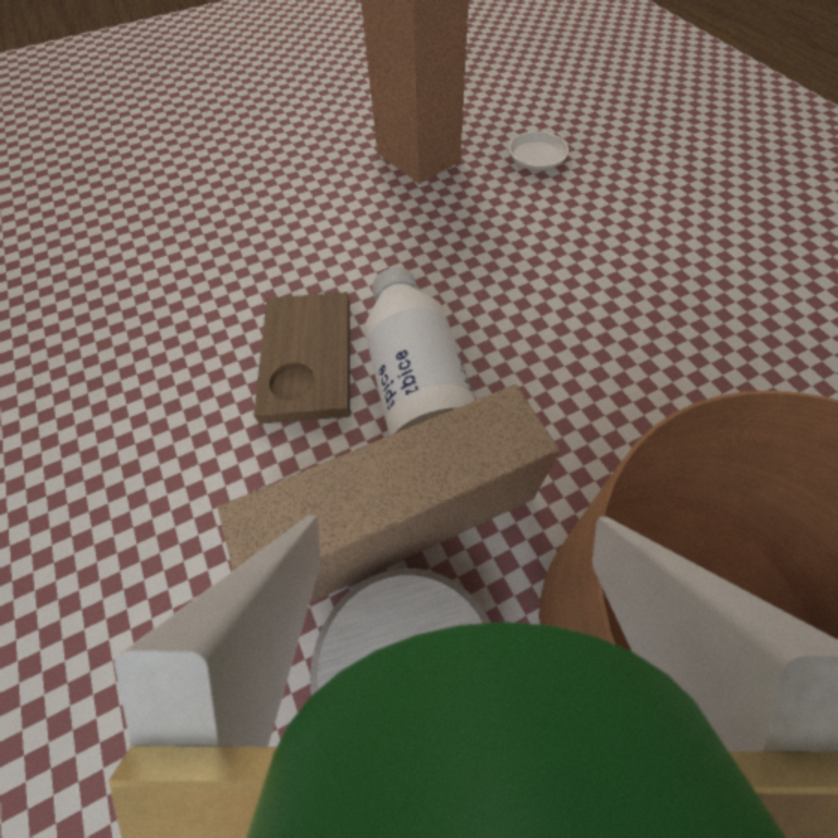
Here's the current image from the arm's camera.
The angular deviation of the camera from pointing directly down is 29°.
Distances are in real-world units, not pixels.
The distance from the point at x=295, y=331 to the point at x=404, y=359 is 10.5 cm.
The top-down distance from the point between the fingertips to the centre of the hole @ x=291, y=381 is 16.7 cm.
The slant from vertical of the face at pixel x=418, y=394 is 74°.
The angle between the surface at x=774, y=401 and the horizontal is 87°.
